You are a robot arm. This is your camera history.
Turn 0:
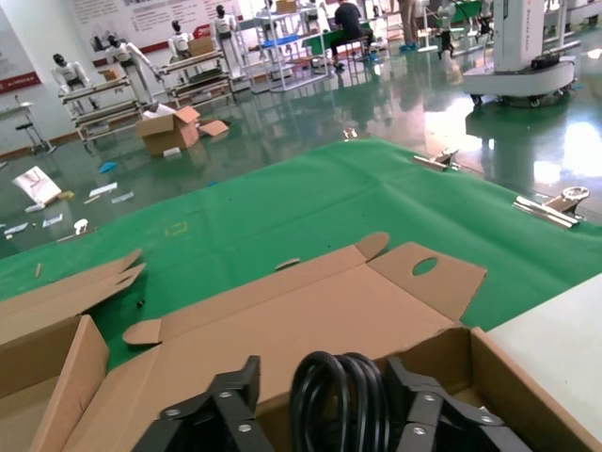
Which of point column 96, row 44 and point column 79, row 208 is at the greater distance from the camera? point column 96, row 44
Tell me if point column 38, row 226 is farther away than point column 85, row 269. yes
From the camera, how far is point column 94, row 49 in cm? 590cm
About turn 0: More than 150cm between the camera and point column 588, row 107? yes
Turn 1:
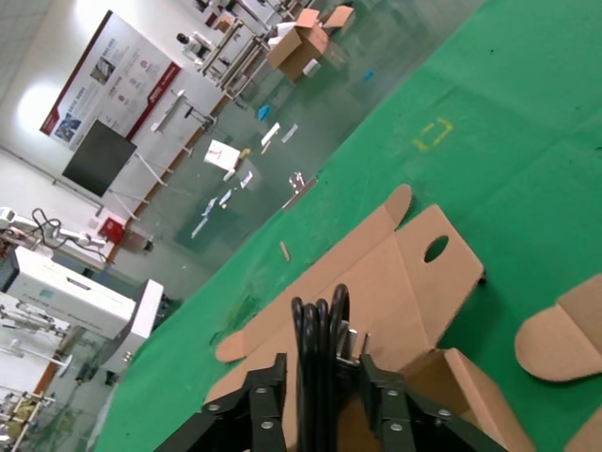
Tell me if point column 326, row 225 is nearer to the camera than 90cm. yes
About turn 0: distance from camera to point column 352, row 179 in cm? 62cm
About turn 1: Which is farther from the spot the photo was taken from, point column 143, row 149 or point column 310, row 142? point column 143, row 149
